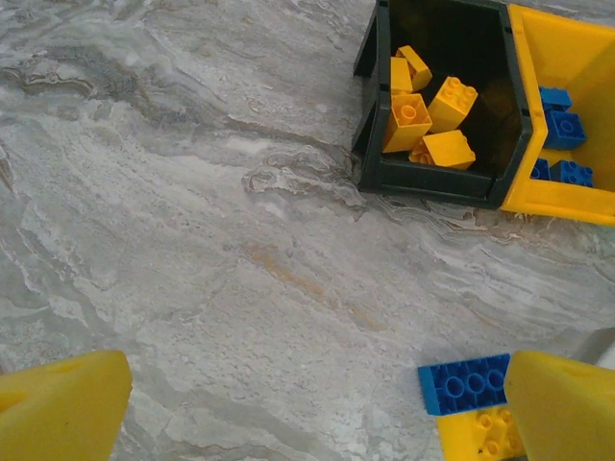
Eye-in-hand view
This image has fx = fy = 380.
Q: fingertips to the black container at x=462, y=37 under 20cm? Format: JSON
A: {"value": false}
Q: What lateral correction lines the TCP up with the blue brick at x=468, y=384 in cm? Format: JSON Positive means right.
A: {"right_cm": 10.3}
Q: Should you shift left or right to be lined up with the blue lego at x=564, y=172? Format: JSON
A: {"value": "right"}
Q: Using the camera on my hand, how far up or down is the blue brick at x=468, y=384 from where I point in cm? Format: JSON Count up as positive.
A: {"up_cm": -13.1}
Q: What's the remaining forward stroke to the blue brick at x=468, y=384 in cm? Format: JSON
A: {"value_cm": 11.6}
